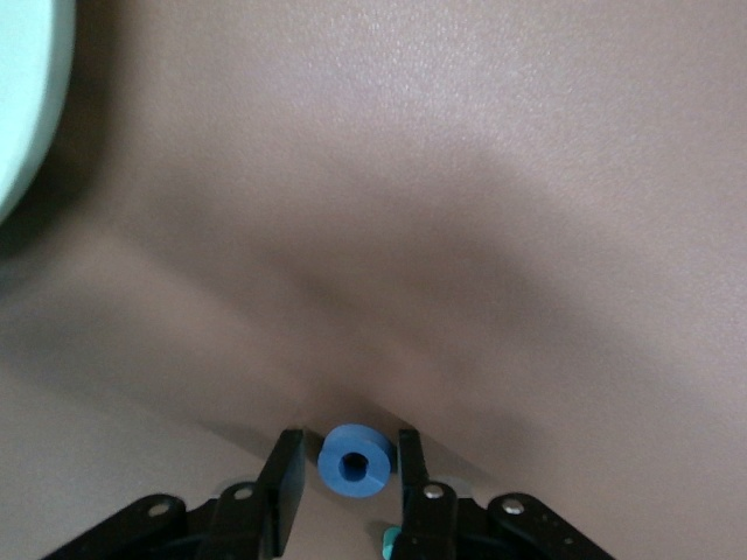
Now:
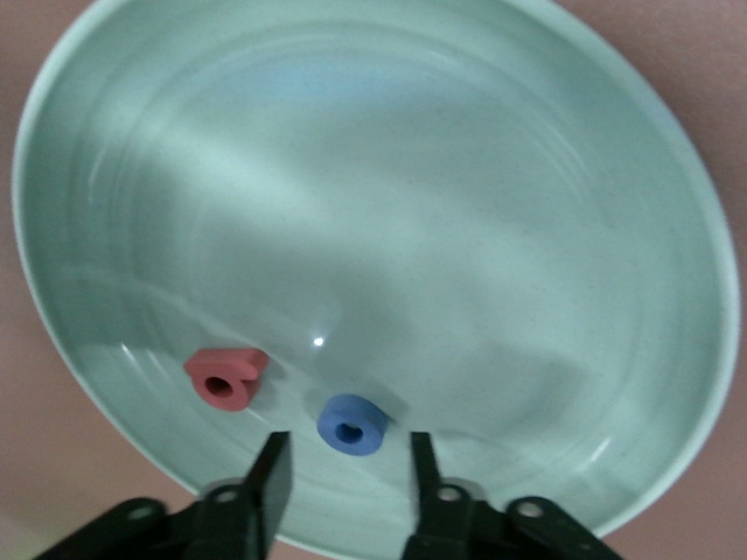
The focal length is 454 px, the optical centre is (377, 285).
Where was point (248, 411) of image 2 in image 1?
out of view
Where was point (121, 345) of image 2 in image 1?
out of view
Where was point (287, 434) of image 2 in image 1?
on the gripper
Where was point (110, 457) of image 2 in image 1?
out of view
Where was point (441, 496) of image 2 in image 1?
on the gripper
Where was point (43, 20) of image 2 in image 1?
out of view
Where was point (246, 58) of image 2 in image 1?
out of view
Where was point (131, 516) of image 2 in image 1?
on the gripper
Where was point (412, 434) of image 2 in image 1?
on the gripper
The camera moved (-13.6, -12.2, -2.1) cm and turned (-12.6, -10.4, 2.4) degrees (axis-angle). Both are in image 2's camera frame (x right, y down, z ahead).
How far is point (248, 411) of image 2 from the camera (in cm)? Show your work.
Match in image 1: out of view, so can't triangulate
Estimated depth ≈ 17.9 cm
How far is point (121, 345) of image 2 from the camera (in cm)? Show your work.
Match in image 1: out of view, so can't triangulate
Estimated depth ≈ 16.1 cm
